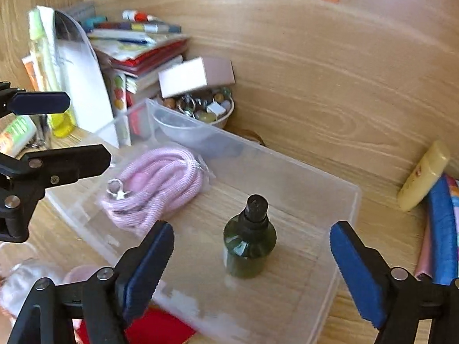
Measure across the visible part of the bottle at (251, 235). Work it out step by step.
Real size ≈ 4.1 cm
Edge pixels: (223, 237), (276, 235)
Size in pixels = √((276 − 223)² + (237 − 235)²) = 53 px
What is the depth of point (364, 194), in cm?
29.7
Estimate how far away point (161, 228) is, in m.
0.10
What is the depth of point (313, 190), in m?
0.23
